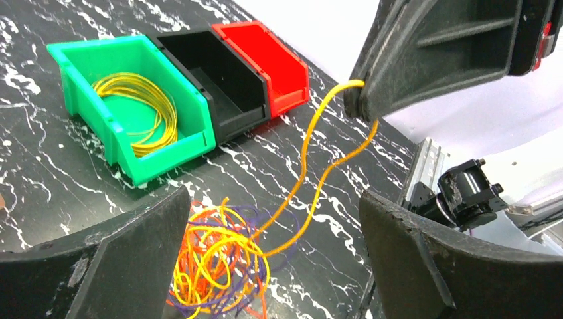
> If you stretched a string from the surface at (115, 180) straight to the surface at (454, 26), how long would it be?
35.7 cm
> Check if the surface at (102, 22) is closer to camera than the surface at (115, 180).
No
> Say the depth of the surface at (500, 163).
40.5 cm
